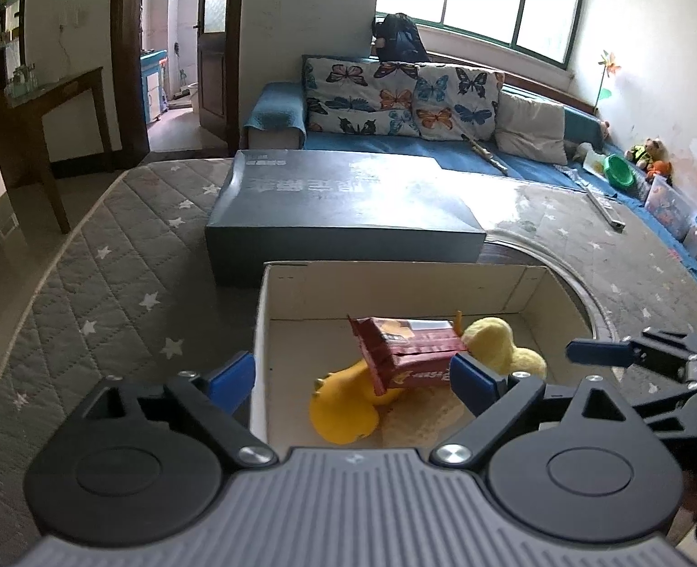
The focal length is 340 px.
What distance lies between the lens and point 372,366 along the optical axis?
0.202 metres

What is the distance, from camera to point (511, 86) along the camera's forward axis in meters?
1.909

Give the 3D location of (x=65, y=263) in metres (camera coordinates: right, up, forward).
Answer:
(-0.369, 0.023, 0.326)

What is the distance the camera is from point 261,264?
0.318 metres

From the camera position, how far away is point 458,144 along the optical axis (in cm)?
168.9

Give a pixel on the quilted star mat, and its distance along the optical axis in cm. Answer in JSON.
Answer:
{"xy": [121, 286], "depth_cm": 31.5}

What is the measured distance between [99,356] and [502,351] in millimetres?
351

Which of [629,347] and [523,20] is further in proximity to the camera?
[523,20]

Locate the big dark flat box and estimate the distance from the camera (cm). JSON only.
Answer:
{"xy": [343, 209], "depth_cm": 33.1}

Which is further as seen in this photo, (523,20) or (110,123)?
(523,20)

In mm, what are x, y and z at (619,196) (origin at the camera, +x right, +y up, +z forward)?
(1709, 533, 1575)

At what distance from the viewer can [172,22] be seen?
8.661 feet

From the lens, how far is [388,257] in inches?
13.00

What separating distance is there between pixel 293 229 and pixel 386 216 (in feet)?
0.302

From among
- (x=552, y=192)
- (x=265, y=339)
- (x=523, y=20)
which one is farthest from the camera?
(x=523, y=20)

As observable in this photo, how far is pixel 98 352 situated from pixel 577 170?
2458mm

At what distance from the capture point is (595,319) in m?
0.357

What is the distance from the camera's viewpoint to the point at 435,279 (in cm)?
29.6

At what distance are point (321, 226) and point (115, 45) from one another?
2.259m
